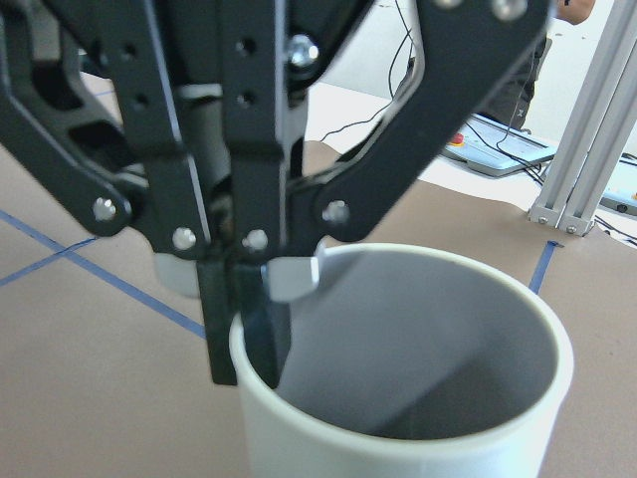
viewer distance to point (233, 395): 12.9 inches.
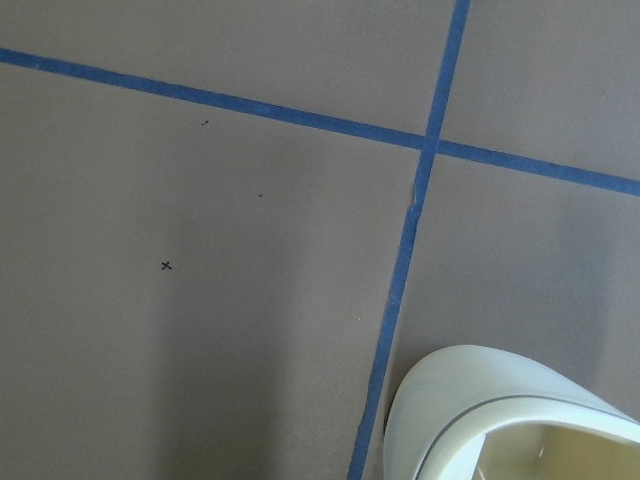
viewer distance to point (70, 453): 14.3 inches.
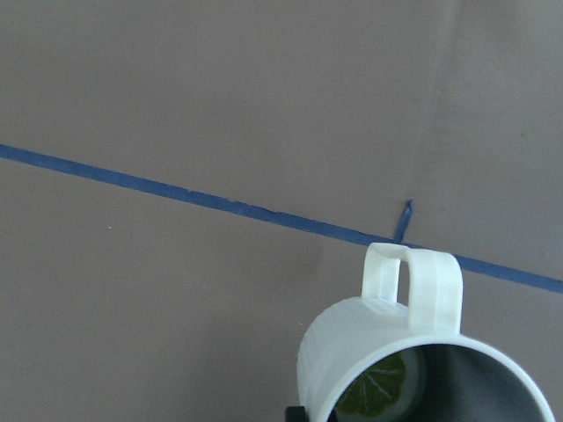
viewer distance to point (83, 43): 12.3 inches.
